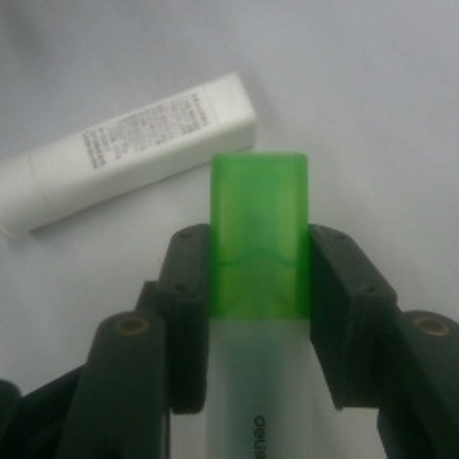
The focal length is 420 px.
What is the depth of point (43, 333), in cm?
13.9
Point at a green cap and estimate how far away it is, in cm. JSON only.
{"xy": [259, 215], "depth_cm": 8.1}
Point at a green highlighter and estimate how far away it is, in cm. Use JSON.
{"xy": [259, 398], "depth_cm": 7.9}
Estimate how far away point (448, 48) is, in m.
0.148
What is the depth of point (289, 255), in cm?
8.1
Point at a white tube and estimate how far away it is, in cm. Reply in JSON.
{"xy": [35, 186], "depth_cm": 12.7}
